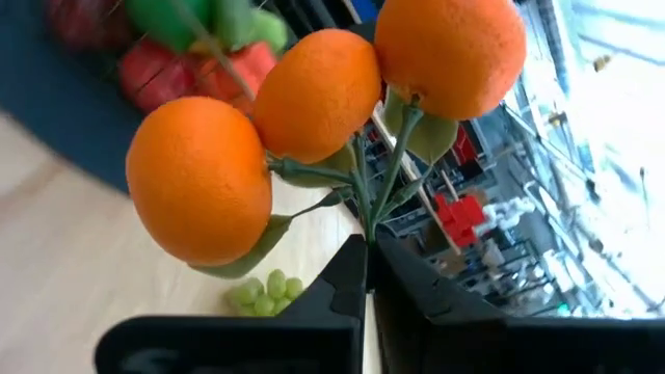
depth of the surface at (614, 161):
377.4 cm
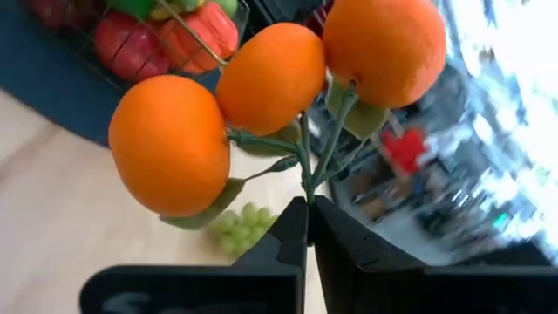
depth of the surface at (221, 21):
28.0 cm
